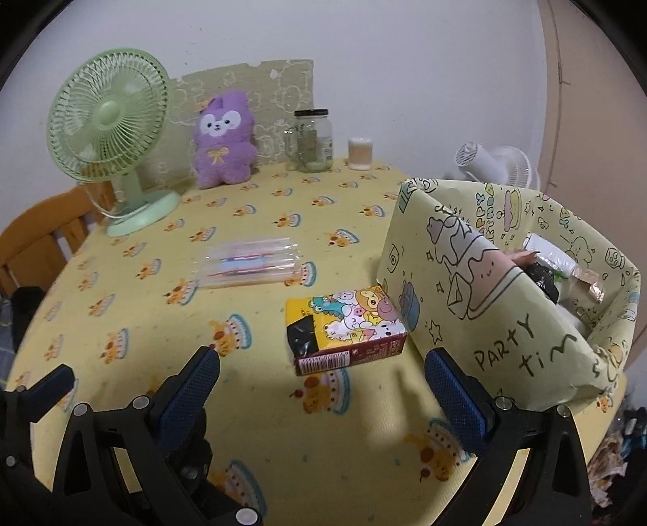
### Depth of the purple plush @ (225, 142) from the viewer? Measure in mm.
Somewhere near 424mm.

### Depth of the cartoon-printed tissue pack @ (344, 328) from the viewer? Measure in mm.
Somewhere near 157mm.

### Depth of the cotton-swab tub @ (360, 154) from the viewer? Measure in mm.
Somewhere near 505mm.

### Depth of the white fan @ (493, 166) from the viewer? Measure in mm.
Somewhere near 531mm.

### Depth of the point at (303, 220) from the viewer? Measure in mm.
Somewhere near 325mm.

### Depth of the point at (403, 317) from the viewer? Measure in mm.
Somewhere near 169mm.

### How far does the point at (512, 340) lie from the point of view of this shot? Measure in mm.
The camera is 72mm from the point at (512, 340).

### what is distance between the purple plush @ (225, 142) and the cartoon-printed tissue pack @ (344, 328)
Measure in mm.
Looks like 459mm.

